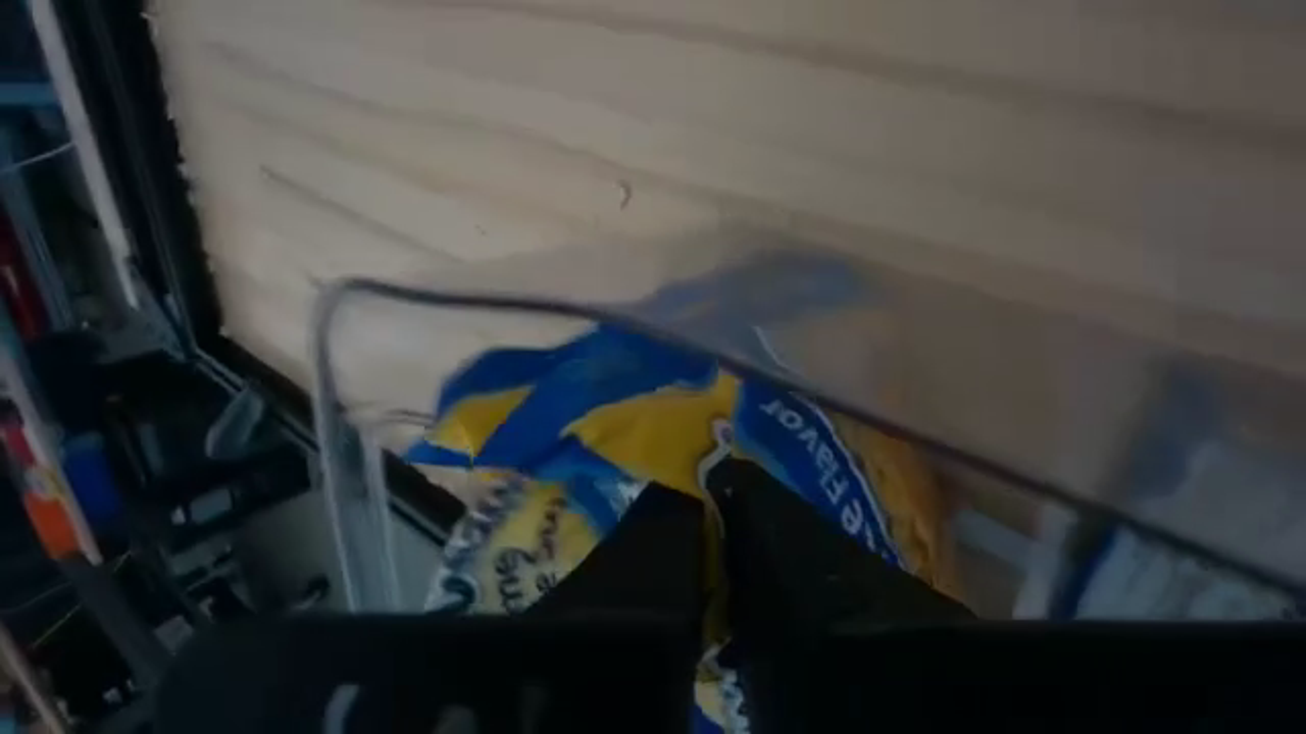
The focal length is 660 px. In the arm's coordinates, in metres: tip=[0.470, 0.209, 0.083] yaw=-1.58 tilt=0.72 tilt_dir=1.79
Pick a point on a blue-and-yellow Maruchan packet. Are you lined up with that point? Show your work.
Blue-and-yellow Maruchan packet: at (582, 416)
Going straight down, the gripper lands at: (912, 332)
Offset right in the picture ≈ -0.022 m
Offset up in the picture ≈ 0.009 m, after correcting for the viewing angle (in raw pixels, the point is below the landing spot)
Picture right, in the arm's axes = (cos(yaw), sin(yaw)) = (cos(-1.58), sin(-1.58)) = (-0.009, -1.000)
Picture up, in the arm's axes = (-sin(yaw), cos(yaw)) = (1.000, -0.009)
Move = offset right × picture right + offset up × picture up = -0.022 × (-0.009, -1.000) + 0.009 × (1.000, -0.009) = (0.009, 0.022) m
Target = tip + move = (0.470, 0.209) + (0.009, 0.022) = (0.479, 0.231) m
Length of the move = √(0.009² + 0.022²) = 0.024 m
Lined up (within 0.02 m)? 0.024 ≥ 0.02, so no
